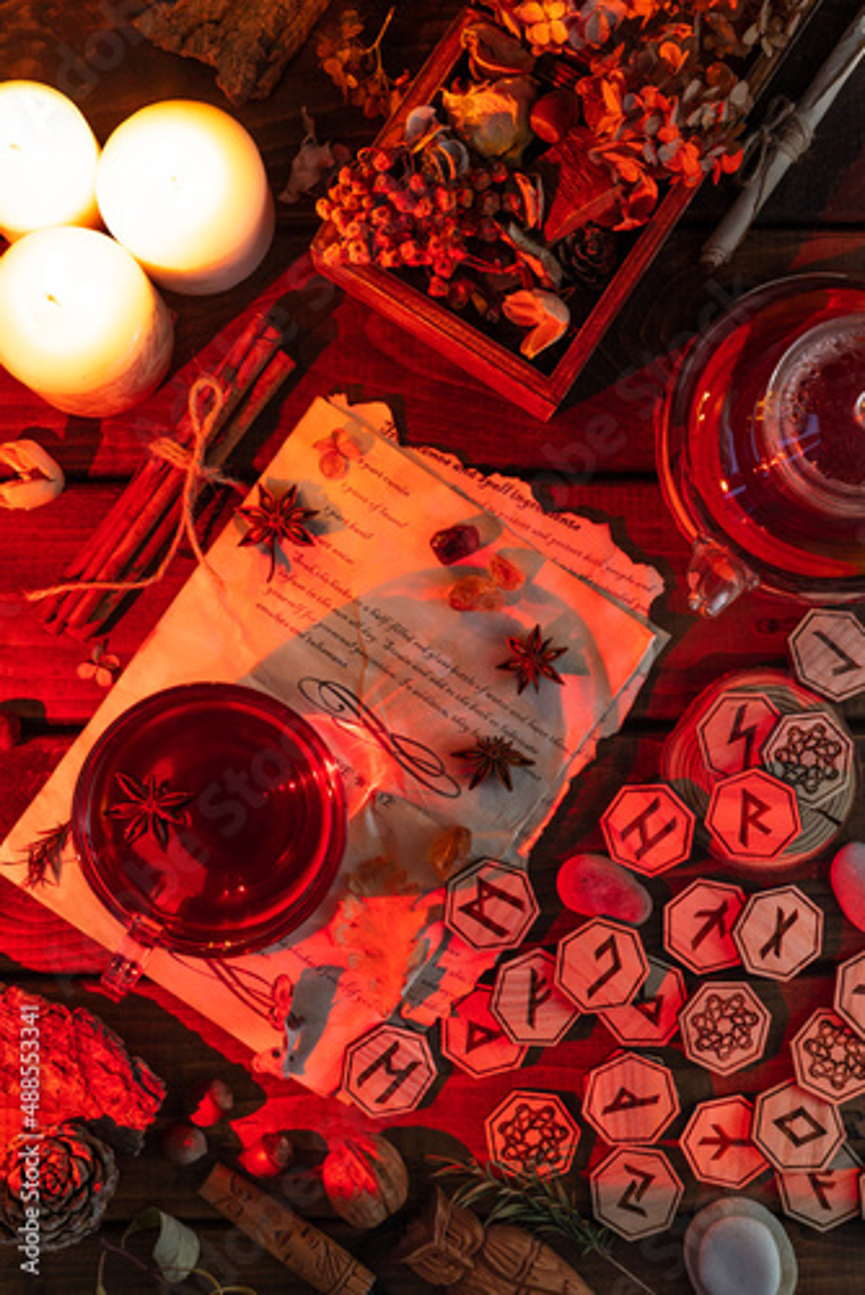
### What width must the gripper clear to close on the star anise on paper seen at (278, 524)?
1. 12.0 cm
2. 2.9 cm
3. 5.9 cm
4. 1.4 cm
2

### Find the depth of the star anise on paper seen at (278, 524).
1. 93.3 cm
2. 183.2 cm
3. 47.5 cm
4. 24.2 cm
3

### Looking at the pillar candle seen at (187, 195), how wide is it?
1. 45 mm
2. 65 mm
2

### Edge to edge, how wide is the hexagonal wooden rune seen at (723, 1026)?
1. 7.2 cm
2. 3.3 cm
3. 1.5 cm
2

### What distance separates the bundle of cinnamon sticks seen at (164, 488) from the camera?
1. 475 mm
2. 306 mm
1

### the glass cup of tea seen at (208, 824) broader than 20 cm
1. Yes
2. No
2

